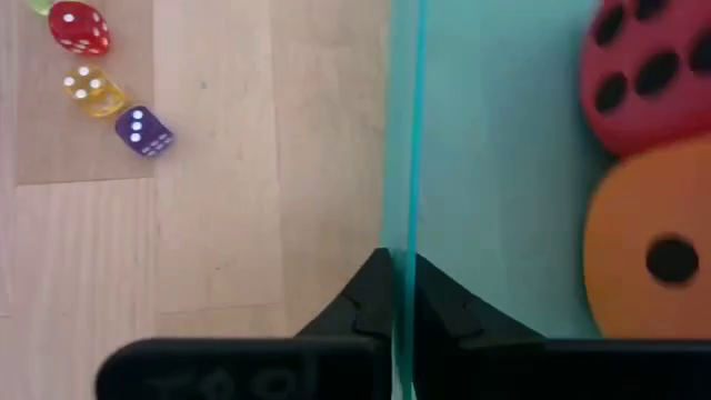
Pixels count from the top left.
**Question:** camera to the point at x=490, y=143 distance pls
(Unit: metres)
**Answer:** Approximately 0.16 metres

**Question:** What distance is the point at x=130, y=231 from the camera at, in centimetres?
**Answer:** Approximately 14 centimetres

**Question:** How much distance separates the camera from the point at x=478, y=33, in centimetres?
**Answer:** Approximately 17 centimetres

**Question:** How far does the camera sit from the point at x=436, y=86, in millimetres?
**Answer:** Approximately 162 millimetres

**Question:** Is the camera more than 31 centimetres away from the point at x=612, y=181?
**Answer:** No

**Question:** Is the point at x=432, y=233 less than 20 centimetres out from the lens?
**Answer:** Yes

